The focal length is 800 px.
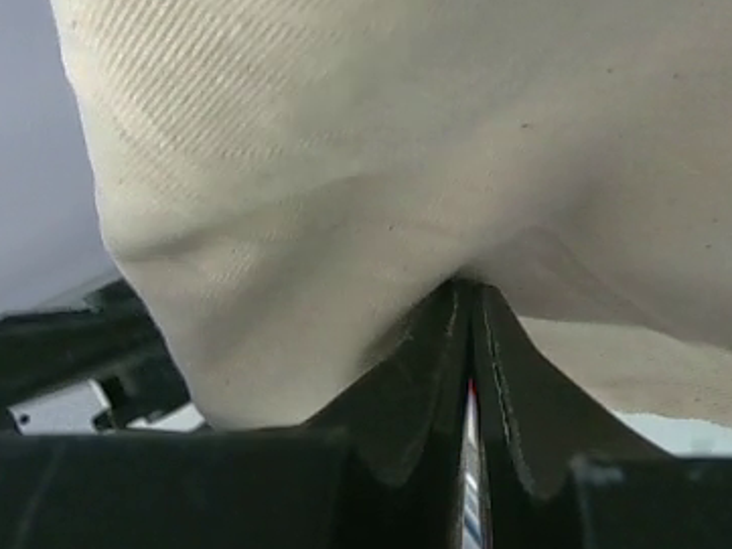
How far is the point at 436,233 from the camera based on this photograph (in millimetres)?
137

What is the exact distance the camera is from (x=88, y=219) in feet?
2.72

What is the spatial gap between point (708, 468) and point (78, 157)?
796 millimetres

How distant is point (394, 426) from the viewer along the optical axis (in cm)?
8.3

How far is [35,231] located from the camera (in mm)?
807

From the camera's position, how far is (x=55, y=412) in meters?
0.50

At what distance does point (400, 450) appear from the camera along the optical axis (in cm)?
7.5

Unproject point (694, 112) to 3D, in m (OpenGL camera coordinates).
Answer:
(0.050, 0.025, -0.116)

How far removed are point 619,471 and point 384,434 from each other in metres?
0.05

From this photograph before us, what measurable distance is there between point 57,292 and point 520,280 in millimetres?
804

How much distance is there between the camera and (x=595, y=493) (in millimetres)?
32

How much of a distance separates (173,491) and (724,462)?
2.3cm

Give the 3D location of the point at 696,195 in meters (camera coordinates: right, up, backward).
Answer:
(0.055, 0.013, -0.126)

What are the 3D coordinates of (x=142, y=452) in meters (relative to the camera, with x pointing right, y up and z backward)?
(-0.009, -0.007, -0.036)

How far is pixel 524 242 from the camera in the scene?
0.462 feet

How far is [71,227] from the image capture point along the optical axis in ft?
2.71
